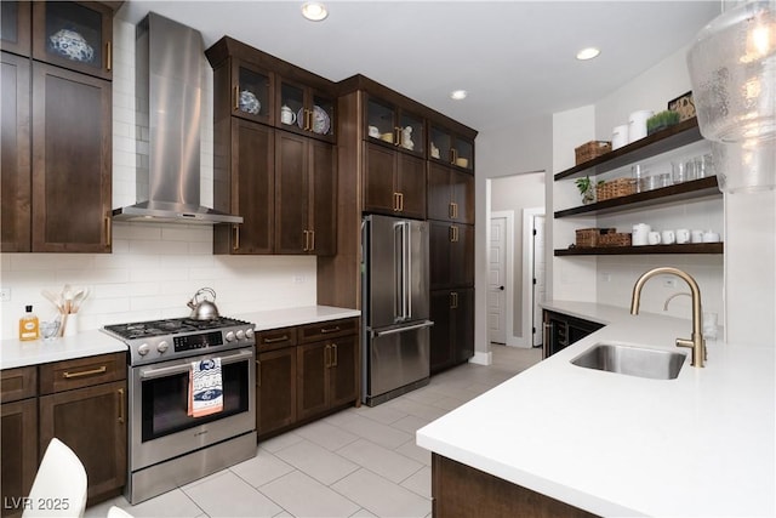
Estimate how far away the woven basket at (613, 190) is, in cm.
342.2
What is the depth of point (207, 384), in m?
2.42
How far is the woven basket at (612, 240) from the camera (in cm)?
346.5
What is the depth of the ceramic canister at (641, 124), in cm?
312.7
